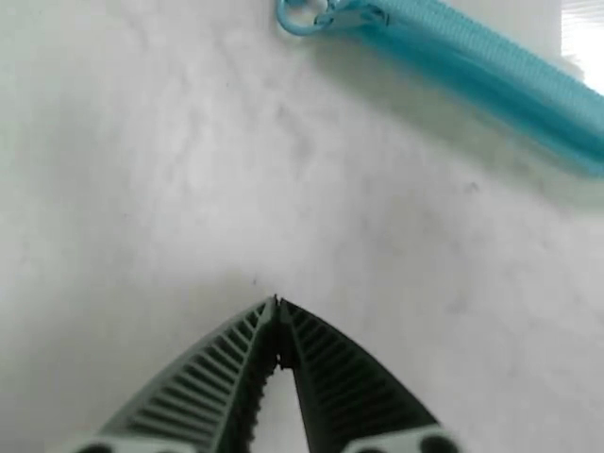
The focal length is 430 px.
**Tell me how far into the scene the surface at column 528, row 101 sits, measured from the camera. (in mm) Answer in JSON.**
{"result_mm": 158}

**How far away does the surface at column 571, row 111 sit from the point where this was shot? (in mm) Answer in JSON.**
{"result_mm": 151}

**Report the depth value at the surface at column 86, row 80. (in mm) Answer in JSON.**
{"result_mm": 183}

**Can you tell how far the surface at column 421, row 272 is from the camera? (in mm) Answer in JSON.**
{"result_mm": 166}

